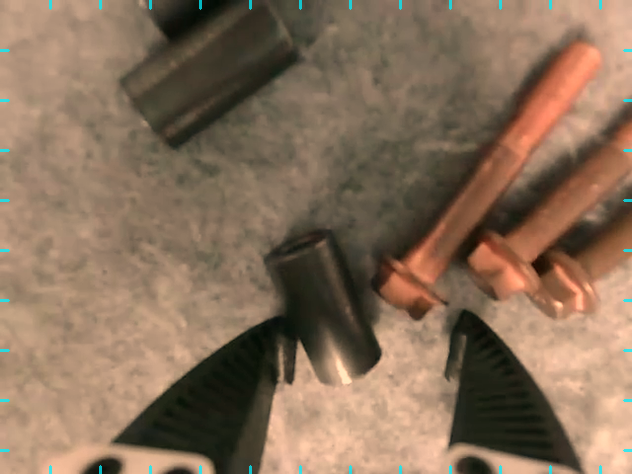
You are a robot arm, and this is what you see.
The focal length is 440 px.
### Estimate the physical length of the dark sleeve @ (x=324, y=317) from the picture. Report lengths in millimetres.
Approx. 37 millimeters

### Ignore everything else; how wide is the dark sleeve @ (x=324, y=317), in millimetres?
Approx. 18 millimeters

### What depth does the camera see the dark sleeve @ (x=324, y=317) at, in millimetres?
Approx. 104 millimeters

